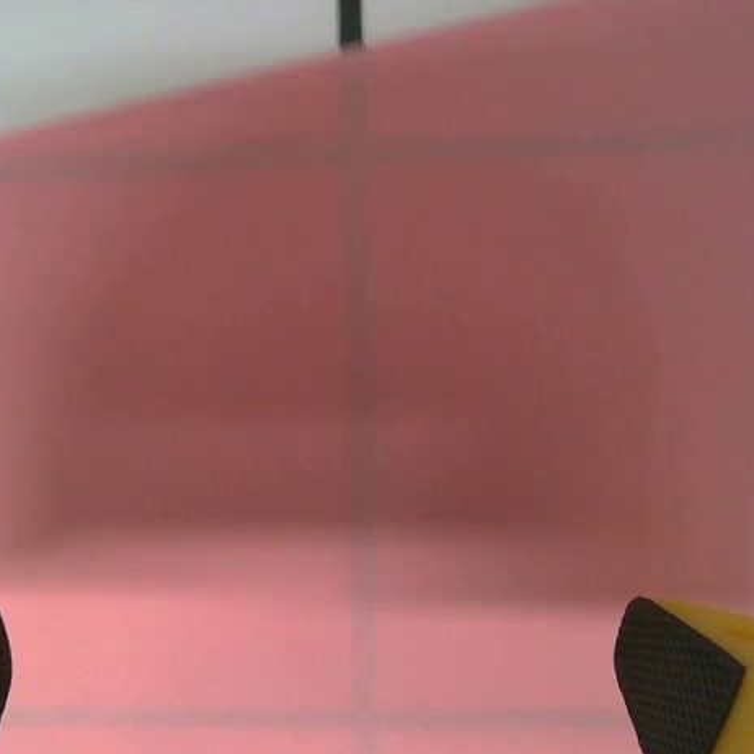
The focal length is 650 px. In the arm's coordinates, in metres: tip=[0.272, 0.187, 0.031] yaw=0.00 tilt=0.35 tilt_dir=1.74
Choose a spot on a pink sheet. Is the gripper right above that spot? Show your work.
Pink sheet: pixel (310, 390)
Spot straight below the gripper: (319, 575)
Error right in the image ≈ -0.001 m
Error up in the image ≈ 0.033 m
Image right, in the arm's axes = (cos(yaw), sin(yaw)) = (cos(0.00), sin(0.00)) = (1.000, 0.000)
Image up, in the arm's axes = (-sin(yaw), cos(yaw)) = (0.000, 1.000)
Move = error right × image right + error up × image up = -0.001 × (1.000, 0.000) + 0.033 × (0.000, 1.000) = (-0.001, 0.033) m
New position = tip + move = (0.272, 0.187) + (-0.001, 0.033) = (0.271, 0.220) m
Length of the move = √((-0.001)² + 0.033²) = 0.033 m
Lined up (within 0.02 m)? 0.033 ≥ 0.02, so no
